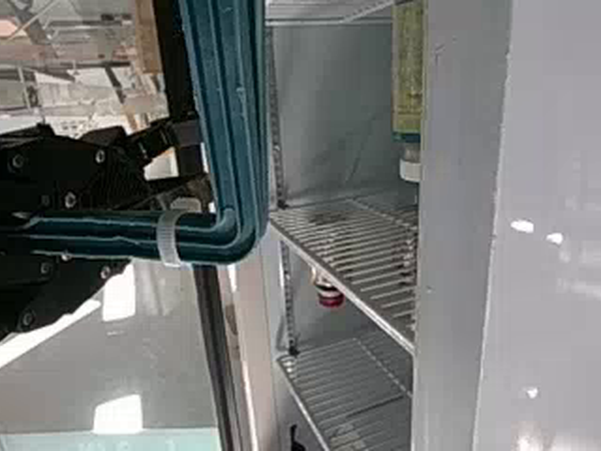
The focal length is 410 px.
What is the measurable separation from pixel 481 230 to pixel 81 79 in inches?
25.20

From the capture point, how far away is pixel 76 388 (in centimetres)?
73.3

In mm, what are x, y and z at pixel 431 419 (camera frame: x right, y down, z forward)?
(66, 99, 210)

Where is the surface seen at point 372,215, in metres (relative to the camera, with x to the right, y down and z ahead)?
(0.109, -0.016, 0.628)

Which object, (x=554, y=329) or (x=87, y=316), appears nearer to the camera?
(x=554, y=329)

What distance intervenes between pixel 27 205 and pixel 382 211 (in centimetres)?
55.2

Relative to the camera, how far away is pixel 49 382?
0.723 meters

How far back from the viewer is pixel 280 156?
650 millimetres

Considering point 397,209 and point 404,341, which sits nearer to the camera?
point 404,341

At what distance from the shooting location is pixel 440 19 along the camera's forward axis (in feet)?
0.509

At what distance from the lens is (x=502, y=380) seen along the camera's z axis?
17.7 centimetres

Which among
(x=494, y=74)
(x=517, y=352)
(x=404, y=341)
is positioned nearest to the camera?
(x=494, y=74)

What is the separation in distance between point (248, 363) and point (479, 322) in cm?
62.4

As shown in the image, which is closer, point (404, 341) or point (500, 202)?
point (500, 202)

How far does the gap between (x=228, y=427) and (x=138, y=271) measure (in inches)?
13.40

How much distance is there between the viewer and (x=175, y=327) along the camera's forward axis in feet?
2.424

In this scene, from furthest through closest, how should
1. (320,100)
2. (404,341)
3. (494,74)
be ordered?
(320,100)
(404,341)
(494,74)

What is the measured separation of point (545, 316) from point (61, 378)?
0.816 metres

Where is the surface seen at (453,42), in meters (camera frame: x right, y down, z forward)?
(0.057, -0.068, 0.153)

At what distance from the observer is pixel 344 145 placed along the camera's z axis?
692 mm

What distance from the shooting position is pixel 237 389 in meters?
0.767

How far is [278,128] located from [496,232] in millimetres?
517

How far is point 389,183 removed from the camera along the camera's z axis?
749 millimetres
